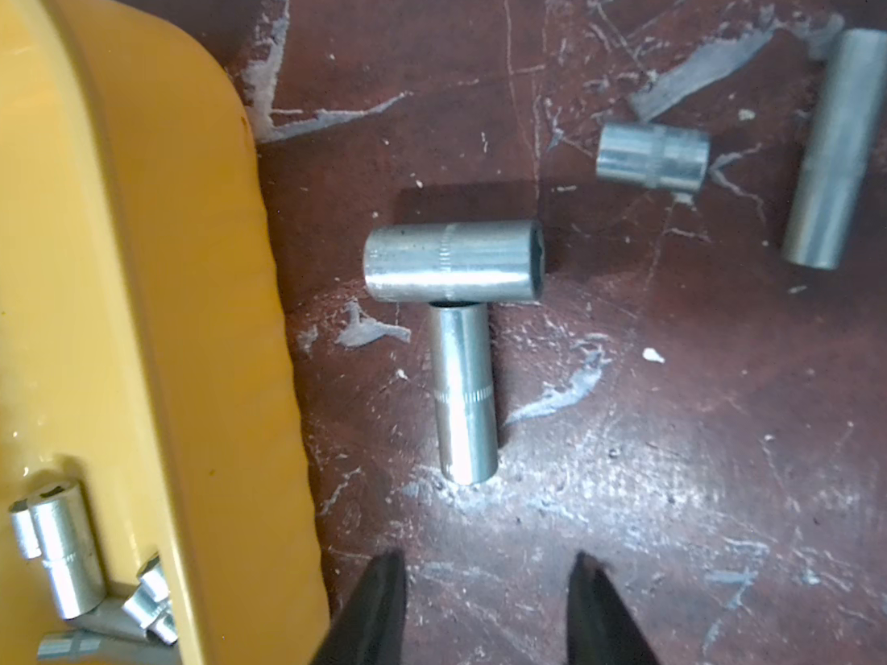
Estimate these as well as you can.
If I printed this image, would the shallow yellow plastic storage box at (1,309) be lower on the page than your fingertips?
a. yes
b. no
b
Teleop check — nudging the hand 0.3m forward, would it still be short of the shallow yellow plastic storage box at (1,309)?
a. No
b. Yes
a
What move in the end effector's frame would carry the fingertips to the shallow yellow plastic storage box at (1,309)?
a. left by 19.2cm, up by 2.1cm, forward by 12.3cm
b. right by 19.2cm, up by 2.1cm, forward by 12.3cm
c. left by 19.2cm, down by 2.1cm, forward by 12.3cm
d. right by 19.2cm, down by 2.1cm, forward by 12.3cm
c
